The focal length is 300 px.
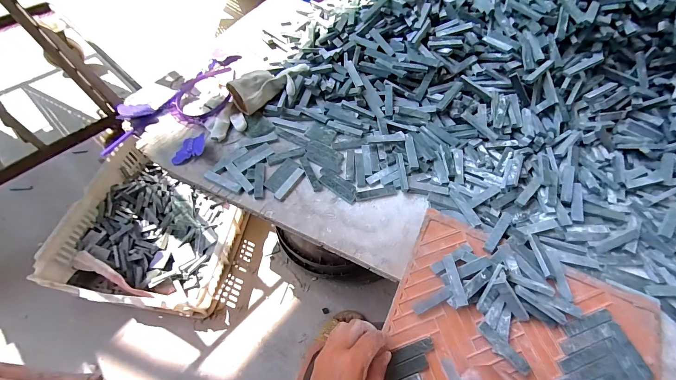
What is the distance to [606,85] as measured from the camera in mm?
491

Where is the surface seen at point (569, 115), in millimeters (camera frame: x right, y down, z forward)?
(374, -120, 481)

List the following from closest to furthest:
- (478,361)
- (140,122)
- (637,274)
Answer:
(478,361)
(637,274)
(140,122)

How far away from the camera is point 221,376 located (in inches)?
27.87

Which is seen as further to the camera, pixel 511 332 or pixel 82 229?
pixel 82 229

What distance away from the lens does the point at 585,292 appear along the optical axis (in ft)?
1.208

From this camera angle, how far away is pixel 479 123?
1.599 feet

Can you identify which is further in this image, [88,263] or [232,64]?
[88,263]

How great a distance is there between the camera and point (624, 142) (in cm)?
48.1

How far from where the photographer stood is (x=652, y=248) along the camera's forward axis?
1.328ft

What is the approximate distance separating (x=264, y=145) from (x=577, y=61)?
1.754 ft

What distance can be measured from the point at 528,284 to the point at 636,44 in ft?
1.491

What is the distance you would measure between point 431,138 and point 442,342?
0.305 meters

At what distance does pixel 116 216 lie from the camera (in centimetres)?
75.7

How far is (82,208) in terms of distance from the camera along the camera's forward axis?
0.718m

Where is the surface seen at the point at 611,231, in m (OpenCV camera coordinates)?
(0.382, 0.058, 0.416)

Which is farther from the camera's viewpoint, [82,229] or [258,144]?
[82,229]

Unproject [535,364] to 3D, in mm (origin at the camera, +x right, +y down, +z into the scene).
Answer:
(225, 198, 339)

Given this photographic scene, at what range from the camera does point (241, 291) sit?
81.3cm

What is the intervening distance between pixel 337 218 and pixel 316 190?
2.12 inches

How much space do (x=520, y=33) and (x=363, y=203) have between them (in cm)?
40.3

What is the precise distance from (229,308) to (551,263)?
72.3cm

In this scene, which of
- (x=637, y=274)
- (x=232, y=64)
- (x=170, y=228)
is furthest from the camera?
(x=170, y=228)
